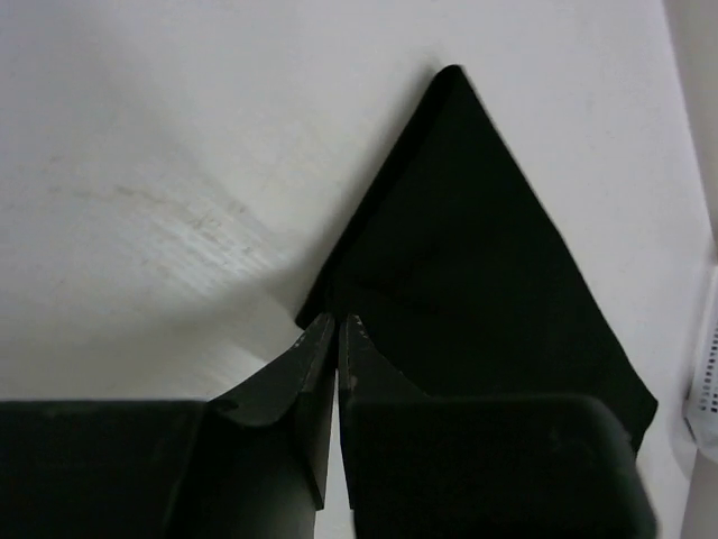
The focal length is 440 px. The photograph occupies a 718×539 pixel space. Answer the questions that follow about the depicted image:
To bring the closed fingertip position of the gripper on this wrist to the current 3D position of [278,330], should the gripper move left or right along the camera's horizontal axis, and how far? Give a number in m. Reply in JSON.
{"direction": "left", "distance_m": 0.023}

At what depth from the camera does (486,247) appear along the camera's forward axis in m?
0.250

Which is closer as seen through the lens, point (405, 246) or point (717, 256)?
point (405, 246)

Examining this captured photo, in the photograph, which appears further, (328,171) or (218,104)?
(328,171)

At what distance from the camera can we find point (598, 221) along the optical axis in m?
0.371

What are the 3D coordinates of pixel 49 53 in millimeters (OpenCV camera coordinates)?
(-82, -61, 118)

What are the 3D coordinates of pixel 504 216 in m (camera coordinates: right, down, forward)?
(0.092, -0.036, 0.262)

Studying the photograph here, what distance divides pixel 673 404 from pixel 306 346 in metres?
0.676

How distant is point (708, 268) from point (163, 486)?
2.811 feet

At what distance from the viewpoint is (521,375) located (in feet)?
0.935

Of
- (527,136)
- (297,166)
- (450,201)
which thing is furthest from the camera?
(527,136)

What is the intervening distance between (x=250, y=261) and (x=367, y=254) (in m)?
0.055

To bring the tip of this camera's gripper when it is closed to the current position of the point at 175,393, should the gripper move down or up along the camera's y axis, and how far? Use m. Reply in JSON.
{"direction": "down", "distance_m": 0.023}

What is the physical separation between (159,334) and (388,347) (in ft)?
0.329

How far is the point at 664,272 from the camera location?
1.689 ft

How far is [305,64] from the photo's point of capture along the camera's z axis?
0.561 ft

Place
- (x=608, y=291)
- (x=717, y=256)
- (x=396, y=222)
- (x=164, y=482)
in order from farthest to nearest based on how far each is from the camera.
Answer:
(x=717, y=256) → (x=608, y=291) → (x=396, y=222) → (x=164, y=482)

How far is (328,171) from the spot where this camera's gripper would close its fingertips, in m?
0.068

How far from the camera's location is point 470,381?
0.811ft

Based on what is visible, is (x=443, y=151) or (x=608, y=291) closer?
(x=443, y=151)

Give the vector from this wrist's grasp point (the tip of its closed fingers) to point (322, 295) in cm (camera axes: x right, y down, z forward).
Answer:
(-0.7, -0.8, 3.4)

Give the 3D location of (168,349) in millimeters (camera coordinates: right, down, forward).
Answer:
(-60, 24, 144)

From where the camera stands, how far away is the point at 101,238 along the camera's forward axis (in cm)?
12.9

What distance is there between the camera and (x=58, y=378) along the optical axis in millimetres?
124

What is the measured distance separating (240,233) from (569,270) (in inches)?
10.31

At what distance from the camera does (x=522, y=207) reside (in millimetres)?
274

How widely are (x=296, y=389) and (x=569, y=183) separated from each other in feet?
1.038
